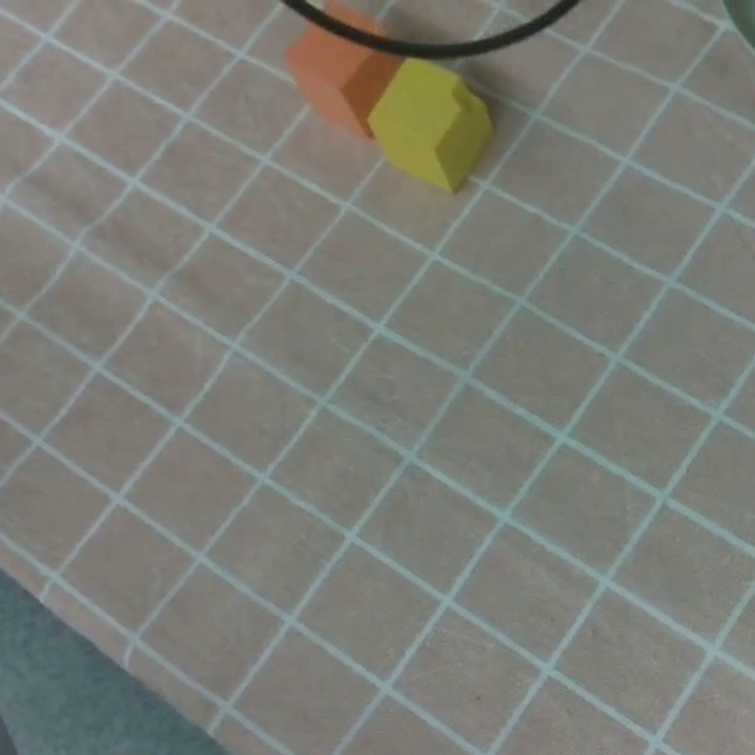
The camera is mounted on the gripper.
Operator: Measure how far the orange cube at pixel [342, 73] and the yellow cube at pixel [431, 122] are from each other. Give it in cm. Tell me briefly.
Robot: approx 5 cm
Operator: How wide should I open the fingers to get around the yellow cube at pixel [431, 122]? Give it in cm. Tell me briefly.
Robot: I'd put it at 5 cm.
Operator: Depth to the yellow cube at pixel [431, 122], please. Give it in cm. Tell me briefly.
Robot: Roughly 47 cm from the viewpoint.
